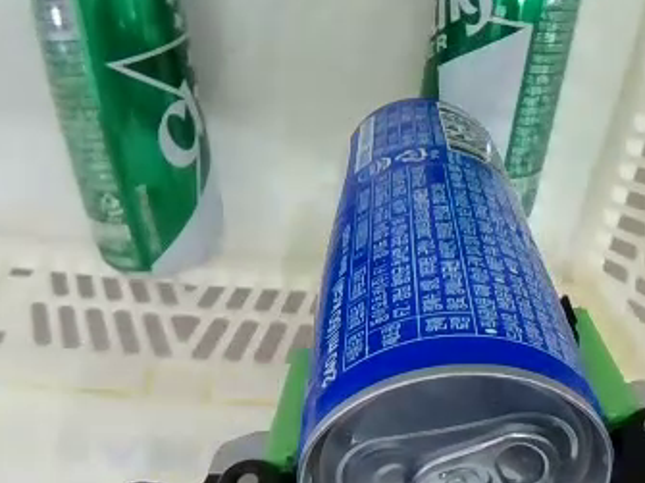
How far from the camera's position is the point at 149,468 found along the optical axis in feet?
0.680

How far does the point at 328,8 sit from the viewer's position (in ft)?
0.851

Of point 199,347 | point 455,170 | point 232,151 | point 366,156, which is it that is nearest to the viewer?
point 455,170

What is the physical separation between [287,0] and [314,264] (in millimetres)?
119

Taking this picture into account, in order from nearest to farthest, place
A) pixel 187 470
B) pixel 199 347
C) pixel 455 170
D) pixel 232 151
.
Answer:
1. pixel 455 170
2. pixel 187 470
3. pixel 199 347
4. pixel 232 151

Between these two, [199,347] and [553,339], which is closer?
[553,339]

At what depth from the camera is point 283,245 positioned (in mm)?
311

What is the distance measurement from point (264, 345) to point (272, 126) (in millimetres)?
88

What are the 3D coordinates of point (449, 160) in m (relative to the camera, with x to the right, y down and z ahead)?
(0.031, -0.020, 0.169)

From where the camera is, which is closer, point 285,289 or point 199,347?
point 199,347

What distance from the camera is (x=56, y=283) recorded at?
0.279 meters

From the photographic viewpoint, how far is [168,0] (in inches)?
8.71

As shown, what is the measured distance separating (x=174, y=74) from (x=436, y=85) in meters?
0.095

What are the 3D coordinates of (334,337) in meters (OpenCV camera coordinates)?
(0.002, 0.017, 0.122)

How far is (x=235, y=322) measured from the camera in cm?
27.6

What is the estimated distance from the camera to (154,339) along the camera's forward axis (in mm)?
260

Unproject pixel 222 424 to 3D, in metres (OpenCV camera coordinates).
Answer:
(-0.035, 0.061, 0.228)

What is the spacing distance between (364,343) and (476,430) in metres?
0.023

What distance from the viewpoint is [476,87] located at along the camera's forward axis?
9.17 inches

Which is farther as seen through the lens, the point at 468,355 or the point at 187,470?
the point at 187,470

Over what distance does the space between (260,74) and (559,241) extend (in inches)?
6.43

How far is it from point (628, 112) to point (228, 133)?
173 millimetres

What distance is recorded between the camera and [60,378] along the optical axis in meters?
0.234
